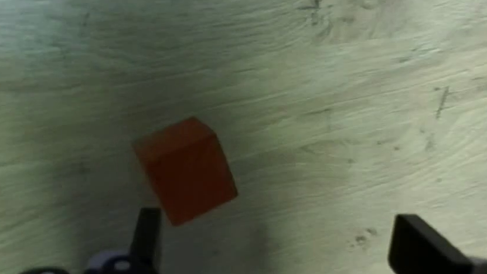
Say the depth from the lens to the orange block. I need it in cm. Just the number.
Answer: 21.3
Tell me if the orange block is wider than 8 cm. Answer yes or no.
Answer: no
